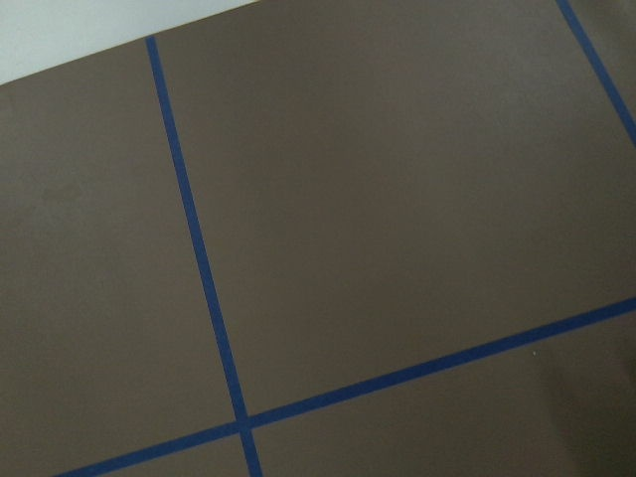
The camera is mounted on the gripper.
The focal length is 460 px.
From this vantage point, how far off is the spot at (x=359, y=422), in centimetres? 37.5 cm
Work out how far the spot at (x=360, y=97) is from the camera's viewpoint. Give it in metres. 0.438 m
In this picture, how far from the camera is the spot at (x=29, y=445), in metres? 0.394 m
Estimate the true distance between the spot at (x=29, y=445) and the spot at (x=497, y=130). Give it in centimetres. 49.5 cm
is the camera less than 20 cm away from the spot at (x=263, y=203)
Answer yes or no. No
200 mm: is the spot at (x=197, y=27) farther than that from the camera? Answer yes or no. Yes
